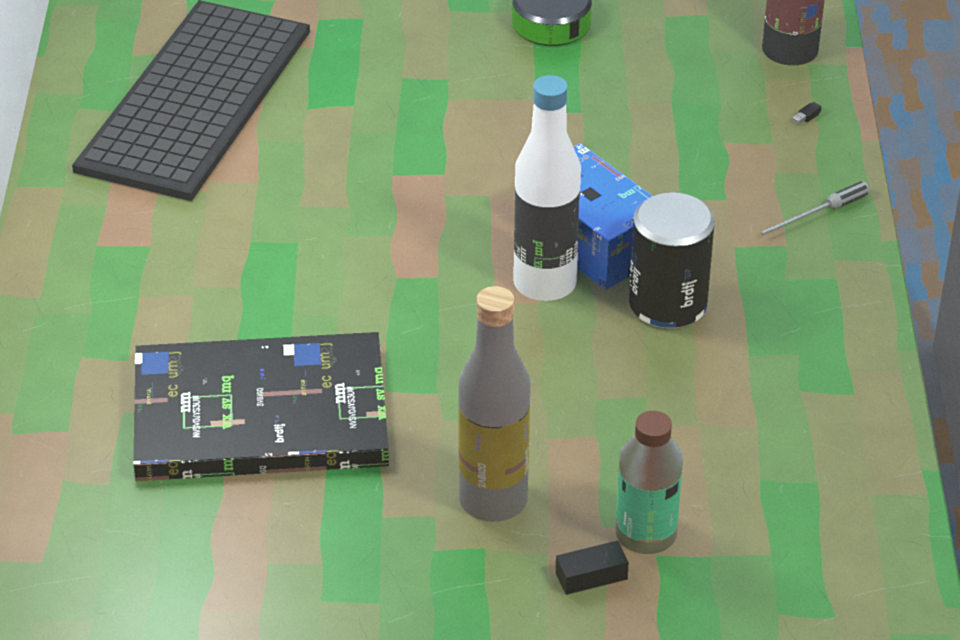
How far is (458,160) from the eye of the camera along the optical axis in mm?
2537

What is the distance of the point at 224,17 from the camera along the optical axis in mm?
2688

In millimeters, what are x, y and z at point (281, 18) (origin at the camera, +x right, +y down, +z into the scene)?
(-212, -322, 2692)

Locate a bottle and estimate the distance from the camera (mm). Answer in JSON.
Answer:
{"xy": [494, 415], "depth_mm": 2084}

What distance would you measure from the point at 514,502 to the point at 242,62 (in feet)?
2.26

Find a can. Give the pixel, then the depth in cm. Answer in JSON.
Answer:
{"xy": [671, 260], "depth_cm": 229.1}

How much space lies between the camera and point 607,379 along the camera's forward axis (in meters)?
2.30

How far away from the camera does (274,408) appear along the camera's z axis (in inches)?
88.28

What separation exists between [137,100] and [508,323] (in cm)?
69.3

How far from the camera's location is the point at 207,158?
251.5 centimetres

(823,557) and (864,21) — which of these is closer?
(823,557)

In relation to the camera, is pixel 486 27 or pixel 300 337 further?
pixel 486 27

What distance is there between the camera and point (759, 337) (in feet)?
7.69

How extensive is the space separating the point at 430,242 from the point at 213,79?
33.0 cm

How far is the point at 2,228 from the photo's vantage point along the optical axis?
8.058ft

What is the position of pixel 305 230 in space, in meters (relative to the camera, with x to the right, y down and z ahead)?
(-0.170, -0.087, 2.456)

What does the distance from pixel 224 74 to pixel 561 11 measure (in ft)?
1.19

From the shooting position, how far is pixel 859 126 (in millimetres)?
2580

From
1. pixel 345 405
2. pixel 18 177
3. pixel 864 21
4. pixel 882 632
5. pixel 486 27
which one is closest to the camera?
pixel 882 632
